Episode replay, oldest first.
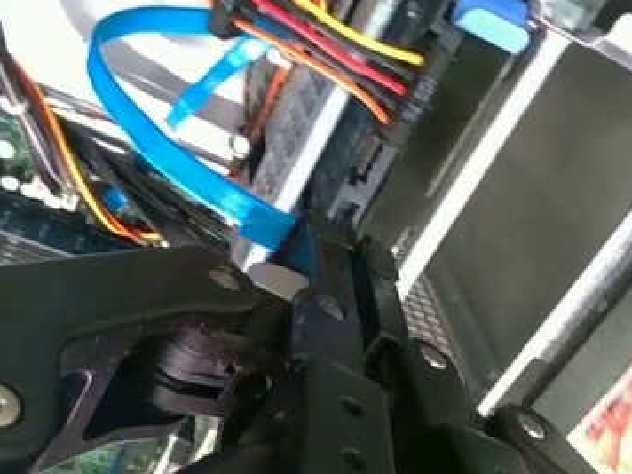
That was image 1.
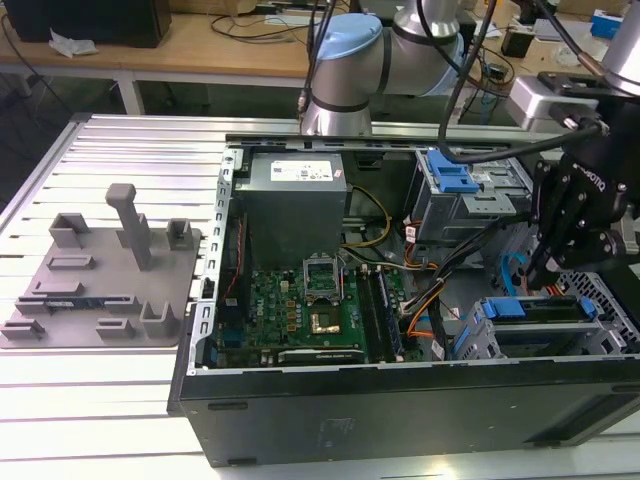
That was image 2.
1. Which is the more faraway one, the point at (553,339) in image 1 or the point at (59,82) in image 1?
point at (59,82) in image 1
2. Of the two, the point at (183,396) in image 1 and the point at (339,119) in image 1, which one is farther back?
point at (339,119) in image 1
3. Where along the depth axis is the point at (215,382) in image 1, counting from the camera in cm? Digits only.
10.9
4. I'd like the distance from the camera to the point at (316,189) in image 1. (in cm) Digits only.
18.8
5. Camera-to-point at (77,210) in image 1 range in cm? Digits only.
30.5
